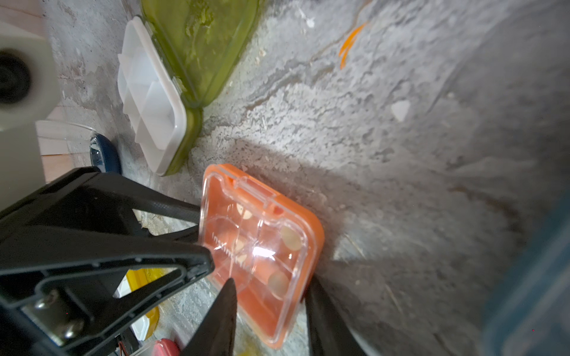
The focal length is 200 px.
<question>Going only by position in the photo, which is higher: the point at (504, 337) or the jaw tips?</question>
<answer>The jaw tips are higher in the photo.</answer>
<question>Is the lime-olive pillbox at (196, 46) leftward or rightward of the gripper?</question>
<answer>With the gripper as reference, the lime-olive pillbox at (196, 46) sits to the left.</answer>
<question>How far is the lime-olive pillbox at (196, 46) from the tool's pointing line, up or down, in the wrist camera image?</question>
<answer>To bring the jaws onto the lime-olive pillbox at (196, 46) vertically in the wrist view, the gripper should travel 9.9 cm up.</answer>
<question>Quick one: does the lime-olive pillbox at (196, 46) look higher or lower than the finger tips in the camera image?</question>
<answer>In the camera image, the lime-olive pillbox at (196, 46) appears higher than the finger tips.</answer>
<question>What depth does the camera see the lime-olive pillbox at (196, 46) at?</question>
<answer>The z-distance from the camera to the lime-olive pillbox at (196, 46) is 12.2 cm.</answer>
